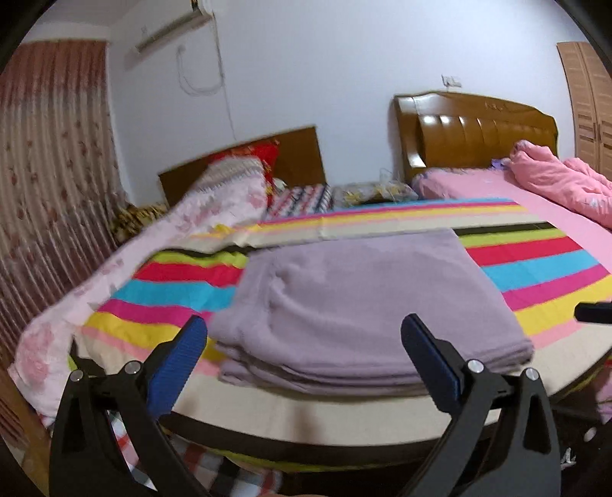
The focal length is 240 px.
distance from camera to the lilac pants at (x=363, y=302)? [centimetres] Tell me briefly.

Around 23.1 centimeters.

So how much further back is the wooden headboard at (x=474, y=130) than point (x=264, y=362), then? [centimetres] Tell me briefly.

The wooden headboard at (x=474, y=130) is 105.8 centimeters farther back.

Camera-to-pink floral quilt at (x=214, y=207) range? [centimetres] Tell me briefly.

Depth: 131.8 centimeters.

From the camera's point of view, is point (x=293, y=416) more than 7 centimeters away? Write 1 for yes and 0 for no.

1

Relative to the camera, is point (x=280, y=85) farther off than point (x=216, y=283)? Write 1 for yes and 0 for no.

1

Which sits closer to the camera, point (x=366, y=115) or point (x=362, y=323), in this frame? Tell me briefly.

Looks like point (x=362, y=323).

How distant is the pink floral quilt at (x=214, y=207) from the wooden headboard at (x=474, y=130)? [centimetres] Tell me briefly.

roughly 192.4 centimeters

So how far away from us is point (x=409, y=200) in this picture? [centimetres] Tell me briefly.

Point (x=409, y=200) sits about 131.9 centimeters away.

